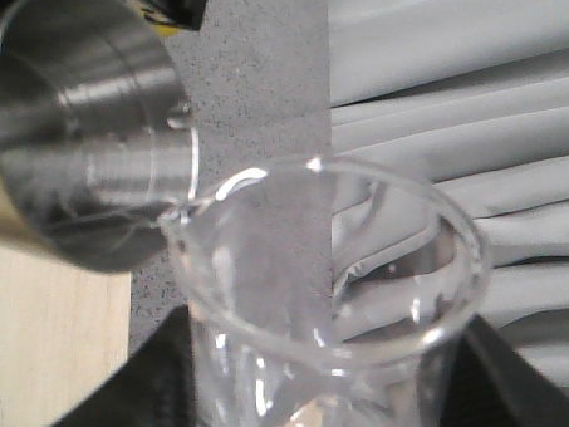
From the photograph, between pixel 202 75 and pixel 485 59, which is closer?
pixel 202 75

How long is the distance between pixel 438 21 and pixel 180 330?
0.586 meters

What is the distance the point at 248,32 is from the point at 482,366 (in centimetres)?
44.3

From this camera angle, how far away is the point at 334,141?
25.33 inches

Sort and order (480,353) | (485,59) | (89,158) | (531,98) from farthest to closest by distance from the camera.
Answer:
(485,59)
(531,98)
(89,158)
(480,353)

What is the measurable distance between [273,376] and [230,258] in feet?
0.090

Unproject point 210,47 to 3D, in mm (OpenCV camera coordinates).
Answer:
(-53, -119, 438)

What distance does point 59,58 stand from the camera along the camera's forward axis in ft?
0.350

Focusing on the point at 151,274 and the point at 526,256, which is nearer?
the point at 151,274

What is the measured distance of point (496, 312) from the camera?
51.4 centimetres

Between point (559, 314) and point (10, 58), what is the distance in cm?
50.2

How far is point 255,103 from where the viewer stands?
0.495 metres

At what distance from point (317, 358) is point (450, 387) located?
0.026 m

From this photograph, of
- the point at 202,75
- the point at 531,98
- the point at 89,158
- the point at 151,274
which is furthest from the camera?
the point at 531,98

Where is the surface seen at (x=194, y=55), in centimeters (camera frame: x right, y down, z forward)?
(-6.1, -10.7, 41.7)

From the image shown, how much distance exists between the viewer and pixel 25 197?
0.113m

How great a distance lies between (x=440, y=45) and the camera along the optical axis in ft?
2.007

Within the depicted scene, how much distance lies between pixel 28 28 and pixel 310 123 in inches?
20.01

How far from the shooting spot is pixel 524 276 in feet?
1.688

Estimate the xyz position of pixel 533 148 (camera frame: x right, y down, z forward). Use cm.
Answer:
(22.7, -5.9, 54.8)

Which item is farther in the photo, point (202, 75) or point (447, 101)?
point (447, 101)

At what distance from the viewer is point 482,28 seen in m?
0.594

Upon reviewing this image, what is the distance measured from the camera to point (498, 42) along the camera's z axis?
0.586 metres
